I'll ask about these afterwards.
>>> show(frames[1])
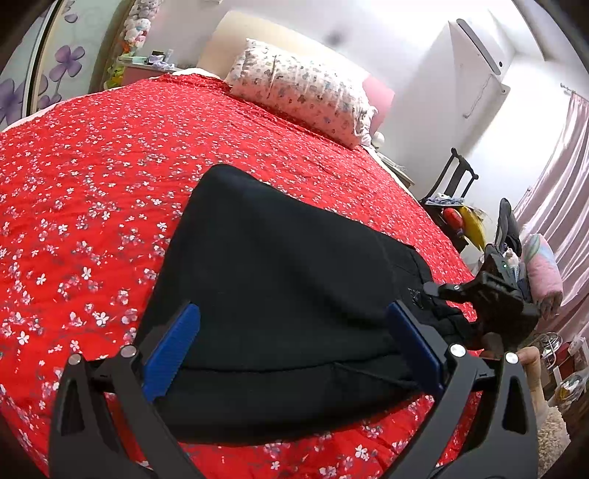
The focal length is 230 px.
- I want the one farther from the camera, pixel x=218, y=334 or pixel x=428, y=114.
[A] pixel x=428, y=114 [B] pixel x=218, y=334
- A
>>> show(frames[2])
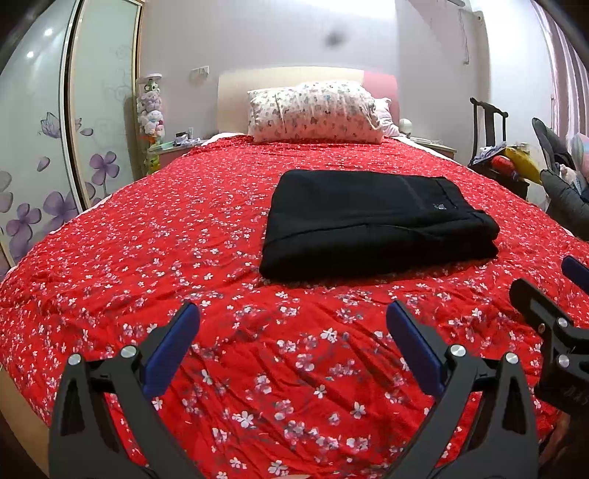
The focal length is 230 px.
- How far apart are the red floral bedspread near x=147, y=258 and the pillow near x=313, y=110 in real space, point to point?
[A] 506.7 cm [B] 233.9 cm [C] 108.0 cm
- C
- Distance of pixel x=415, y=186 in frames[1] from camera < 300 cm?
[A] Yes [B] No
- A
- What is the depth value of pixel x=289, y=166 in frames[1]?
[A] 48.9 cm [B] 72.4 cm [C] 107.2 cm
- A
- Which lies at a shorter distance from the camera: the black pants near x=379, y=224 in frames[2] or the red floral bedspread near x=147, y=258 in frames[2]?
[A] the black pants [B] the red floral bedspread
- A
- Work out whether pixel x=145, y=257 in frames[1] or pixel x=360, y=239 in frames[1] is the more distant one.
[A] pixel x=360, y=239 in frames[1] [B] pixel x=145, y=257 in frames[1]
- A
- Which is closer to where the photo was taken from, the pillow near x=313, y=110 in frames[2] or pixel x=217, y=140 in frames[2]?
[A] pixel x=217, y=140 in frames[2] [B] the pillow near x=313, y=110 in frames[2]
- B
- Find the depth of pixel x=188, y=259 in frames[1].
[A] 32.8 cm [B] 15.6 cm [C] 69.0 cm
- B
